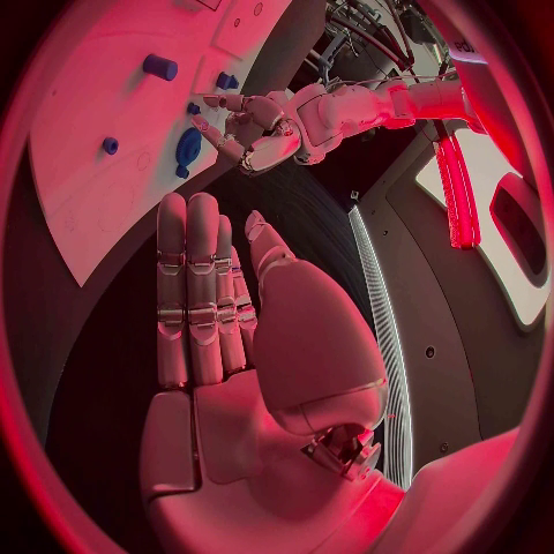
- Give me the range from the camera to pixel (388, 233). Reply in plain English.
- Seen from the camera, pixel (388, 233) lies at a depth of 183.3 centimetres.
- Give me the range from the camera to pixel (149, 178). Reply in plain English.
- Seen from the camera, pixel (149, 178) lies at a depth of 17.9 centimetres.
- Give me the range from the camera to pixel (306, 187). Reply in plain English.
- Seen from the camera, pixel (306, 187) lies at a depth of 195.5 centimetres.
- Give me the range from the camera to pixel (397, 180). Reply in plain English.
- Seen from the camera, pixel (397, 180) lies at a depth of 199.6 centimetres.
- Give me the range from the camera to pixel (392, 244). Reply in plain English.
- Seen from the camera, pixel (392, 244) lies at a depth of 171.2 centimetres.
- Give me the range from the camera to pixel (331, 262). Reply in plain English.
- Seen from the camera, pixel (331, 262) lies at a depth of 155.2 centimetres.
